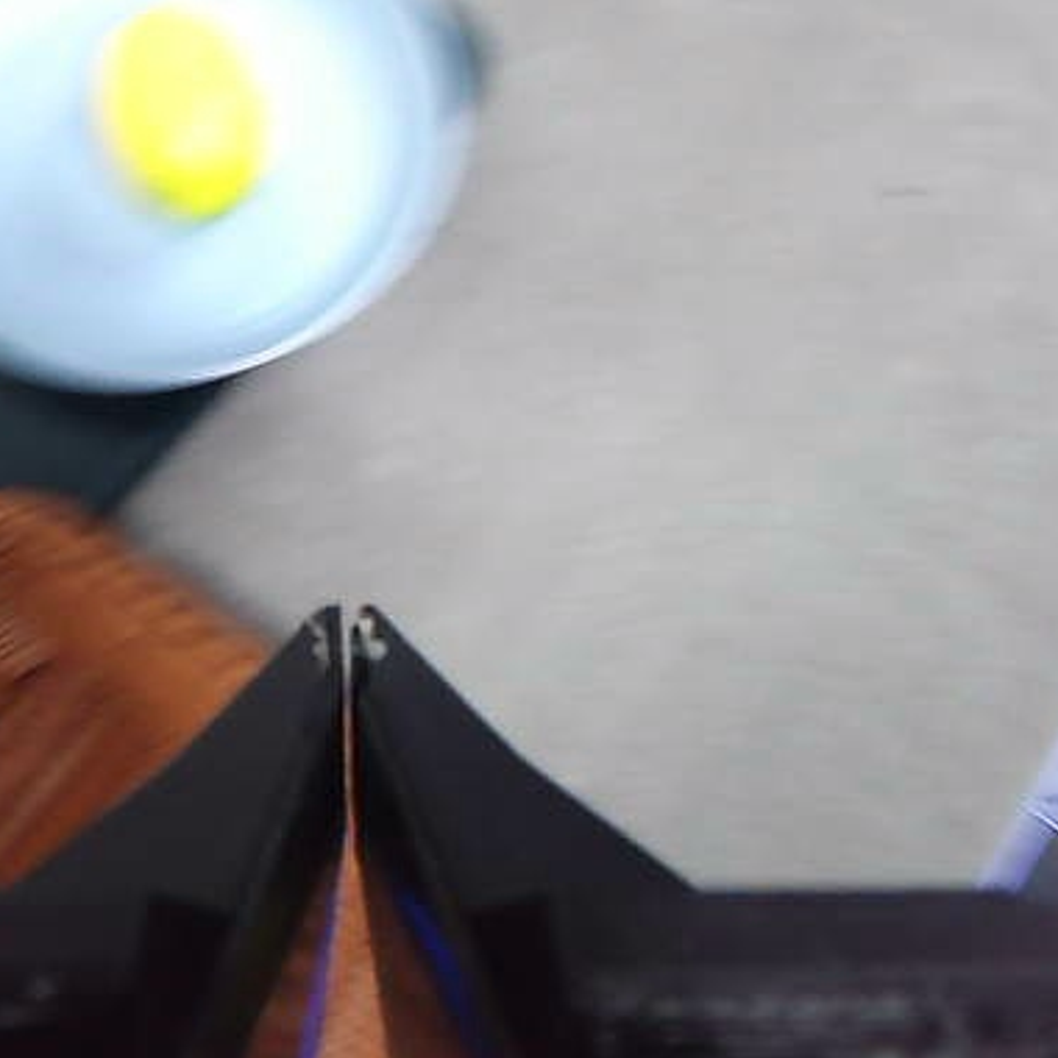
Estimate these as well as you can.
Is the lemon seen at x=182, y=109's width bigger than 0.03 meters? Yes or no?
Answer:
yes
